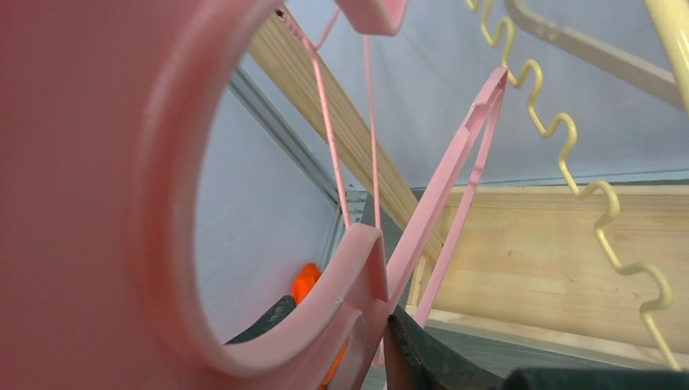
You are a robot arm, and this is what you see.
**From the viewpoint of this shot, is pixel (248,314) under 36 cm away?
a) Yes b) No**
b

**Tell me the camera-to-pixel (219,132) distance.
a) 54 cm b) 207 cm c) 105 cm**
a

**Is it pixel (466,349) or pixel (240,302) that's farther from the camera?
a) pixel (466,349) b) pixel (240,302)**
b

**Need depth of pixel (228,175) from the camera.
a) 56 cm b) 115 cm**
a

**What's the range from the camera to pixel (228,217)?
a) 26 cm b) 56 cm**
b

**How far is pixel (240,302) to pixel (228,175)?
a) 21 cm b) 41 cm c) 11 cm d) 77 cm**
a

